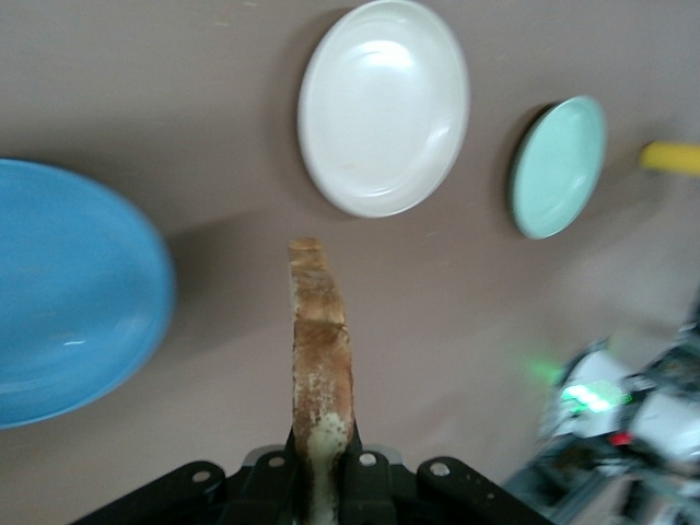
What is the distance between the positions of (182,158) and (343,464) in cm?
30.0

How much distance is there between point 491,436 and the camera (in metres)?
0.85

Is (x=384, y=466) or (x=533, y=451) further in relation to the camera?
(x=533, y=451)

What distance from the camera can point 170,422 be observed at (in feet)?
1.39

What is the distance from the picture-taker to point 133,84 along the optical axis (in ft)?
1.01

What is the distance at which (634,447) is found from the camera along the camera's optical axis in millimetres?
931

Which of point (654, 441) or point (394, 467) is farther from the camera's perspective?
point (654, 441)

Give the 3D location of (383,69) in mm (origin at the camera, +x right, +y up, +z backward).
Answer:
(29, 194, -413)

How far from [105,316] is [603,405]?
969mm

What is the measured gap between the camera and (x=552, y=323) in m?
0.83

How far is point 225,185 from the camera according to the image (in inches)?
14.64

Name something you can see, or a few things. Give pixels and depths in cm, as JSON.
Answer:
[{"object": "slice", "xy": [319, 373], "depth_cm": 11.9}]

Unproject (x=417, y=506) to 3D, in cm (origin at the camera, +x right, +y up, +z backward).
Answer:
(1.6, -6.0, -10.5)

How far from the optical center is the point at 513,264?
0.68m

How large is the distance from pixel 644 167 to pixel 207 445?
0.91m

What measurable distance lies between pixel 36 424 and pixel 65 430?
22mm

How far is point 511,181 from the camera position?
59.7cm

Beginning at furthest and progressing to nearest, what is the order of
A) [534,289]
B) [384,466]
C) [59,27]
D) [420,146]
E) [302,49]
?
[534,289], [420,146], [302,49], [59,27], [384,466]
